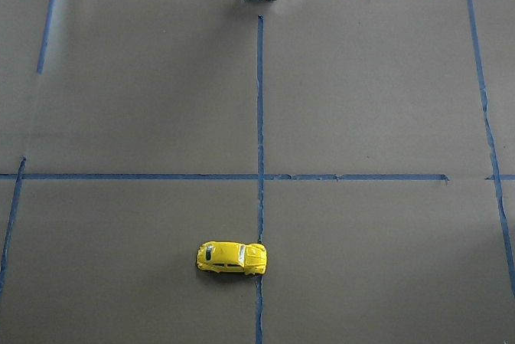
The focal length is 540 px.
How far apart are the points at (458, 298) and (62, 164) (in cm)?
68.1
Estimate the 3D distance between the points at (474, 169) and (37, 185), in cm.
73.1
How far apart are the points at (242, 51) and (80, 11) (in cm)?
32.2
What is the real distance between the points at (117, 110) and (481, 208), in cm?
64.4
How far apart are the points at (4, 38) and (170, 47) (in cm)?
30.7
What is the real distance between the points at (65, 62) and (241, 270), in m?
0.515
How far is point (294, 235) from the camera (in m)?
0.861
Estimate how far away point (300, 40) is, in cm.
99.8
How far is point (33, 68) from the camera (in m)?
0.975
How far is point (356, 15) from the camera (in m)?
1.024
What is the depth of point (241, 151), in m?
0.915
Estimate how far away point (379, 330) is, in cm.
81.0
